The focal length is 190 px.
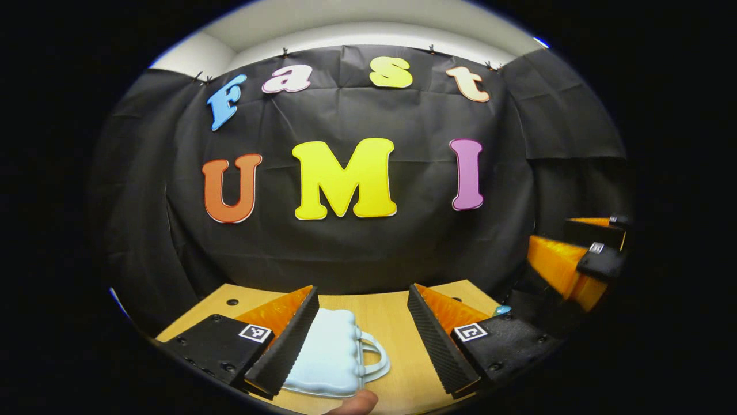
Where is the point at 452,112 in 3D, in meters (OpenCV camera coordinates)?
(0.343, -0.449, 0.585)

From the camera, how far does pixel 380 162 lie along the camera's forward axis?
0.576 metres

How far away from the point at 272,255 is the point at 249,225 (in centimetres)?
14.9

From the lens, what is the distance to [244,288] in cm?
56.8

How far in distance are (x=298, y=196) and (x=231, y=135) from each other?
462mm

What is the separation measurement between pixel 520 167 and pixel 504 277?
57.5cm

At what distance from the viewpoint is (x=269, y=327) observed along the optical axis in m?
0.067

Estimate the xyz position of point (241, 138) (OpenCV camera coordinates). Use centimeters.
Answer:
(-50.7, -32.7, 55.3)

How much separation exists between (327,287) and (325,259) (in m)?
0.134

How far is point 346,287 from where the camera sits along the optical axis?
61.3cm

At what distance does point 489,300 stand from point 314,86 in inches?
44.82

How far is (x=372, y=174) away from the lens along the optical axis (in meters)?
0.576

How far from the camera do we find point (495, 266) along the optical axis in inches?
24.23

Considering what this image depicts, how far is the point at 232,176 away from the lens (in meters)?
0.557

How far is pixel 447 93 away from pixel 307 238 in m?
0.872

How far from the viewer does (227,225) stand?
55.7 centimetres

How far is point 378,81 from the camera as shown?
567mm

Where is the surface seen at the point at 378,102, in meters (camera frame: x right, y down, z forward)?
(0.039, -0.450, 0.572)
